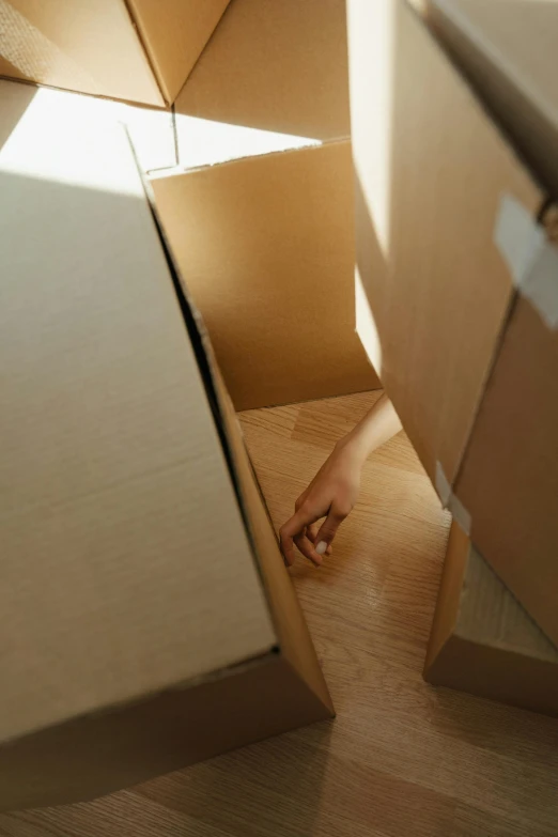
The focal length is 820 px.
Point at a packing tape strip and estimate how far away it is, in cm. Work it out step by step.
Pixel: (451, 500)
Endpoints: (436, 462), (469, 535)
Size in pixels = √((469 - 436)² + (535 - 462)²) = 80 px
Physical size ≈ 8.0 cm
Depth = focal length · physical size / size in pixels = 820 · 8.0 / 80 = 82.0 cm
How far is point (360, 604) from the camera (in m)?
1.178
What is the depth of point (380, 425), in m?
1.172
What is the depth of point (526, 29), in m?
0.595
